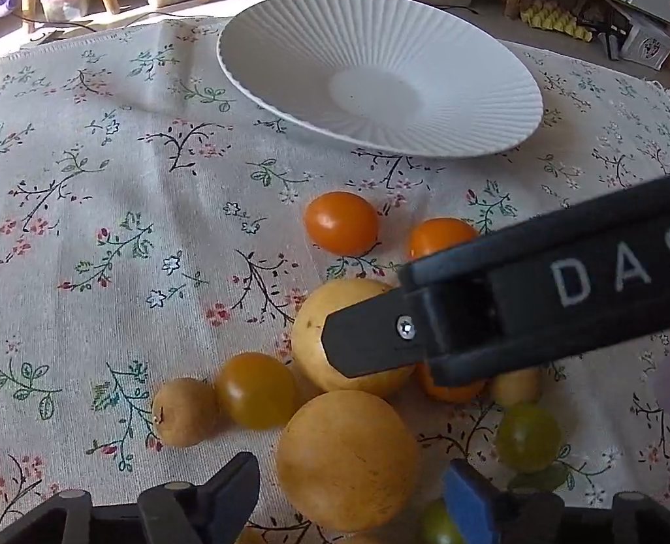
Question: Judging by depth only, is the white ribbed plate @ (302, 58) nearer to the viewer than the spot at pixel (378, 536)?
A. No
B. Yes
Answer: A. No

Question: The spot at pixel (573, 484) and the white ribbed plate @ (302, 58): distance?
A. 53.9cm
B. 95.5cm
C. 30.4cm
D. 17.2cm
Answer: C. 30.4cm

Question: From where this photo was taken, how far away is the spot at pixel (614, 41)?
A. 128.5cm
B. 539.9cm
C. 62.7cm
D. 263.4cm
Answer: A. 128.5cm

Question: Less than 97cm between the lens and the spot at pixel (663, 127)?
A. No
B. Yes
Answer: B. Yes

